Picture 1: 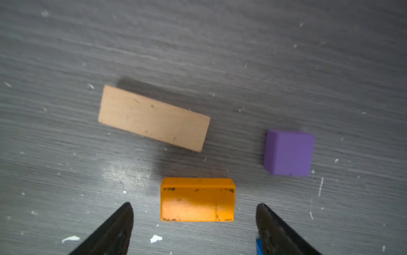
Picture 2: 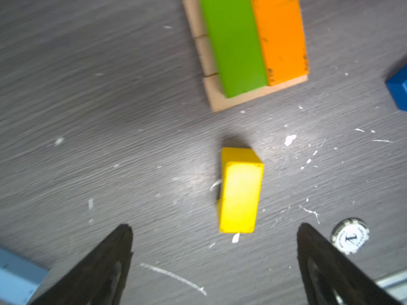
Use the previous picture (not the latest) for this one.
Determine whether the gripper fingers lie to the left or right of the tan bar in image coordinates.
right
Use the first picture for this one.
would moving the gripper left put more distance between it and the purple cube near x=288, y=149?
yes
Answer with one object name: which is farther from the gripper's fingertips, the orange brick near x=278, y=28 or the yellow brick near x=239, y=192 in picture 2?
the orange brick
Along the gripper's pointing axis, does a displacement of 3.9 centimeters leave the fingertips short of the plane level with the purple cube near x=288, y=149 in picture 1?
no
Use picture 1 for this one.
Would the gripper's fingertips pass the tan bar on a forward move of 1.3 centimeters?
no
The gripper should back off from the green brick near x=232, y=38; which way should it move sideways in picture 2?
left
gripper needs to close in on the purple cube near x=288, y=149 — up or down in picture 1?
up
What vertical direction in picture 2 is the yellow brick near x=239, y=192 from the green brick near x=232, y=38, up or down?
down
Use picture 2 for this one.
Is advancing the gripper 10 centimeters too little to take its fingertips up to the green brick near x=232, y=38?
no
